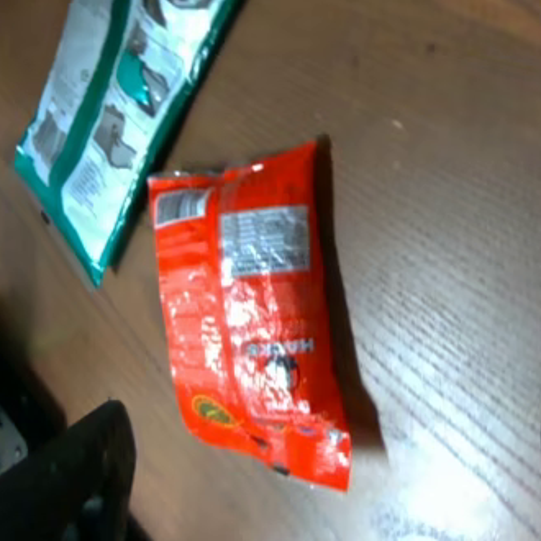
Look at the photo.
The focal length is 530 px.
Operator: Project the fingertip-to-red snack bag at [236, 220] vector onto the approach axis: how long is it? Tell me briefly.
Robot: 16.8 cm ahead.
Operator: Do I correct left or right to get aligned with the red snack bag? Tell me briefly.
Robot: Going by the photo, left.
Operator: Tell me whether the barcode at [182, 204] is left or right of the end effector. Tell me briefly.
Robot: Left for the barcode at [182, 204].
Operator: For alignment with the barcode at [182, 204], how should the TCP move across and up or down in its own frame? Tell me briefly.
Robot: Shift 7.6 cm to the left and 2.6 cm down.
